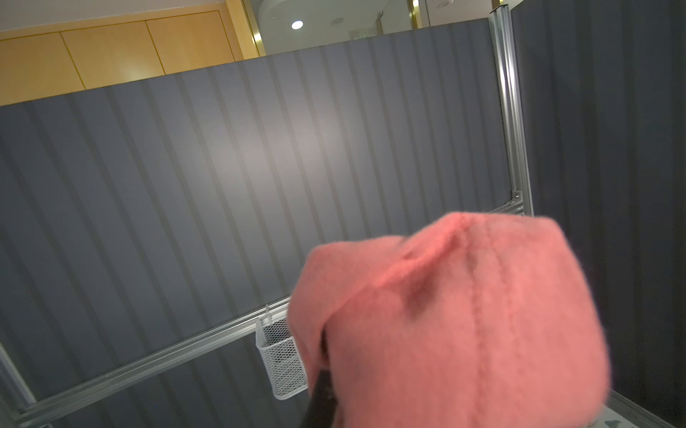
- distance camera the spot at pixel (114, 224)
A rough figure will do. Write numbers in words.
- Seventeen inches
- distance camera the spot at pixel (134, 266)
A rough figure will do. Write numbers in words.
- Eighteen inches
- distance camera the spot at pixel (629, 88)
A rough figure will do. Write numbers in words.
- Eighteen inches
- distance camera the spot at pixel (75, 289)
A rough figure will do. Write numbers in words.
- Seventeen inches
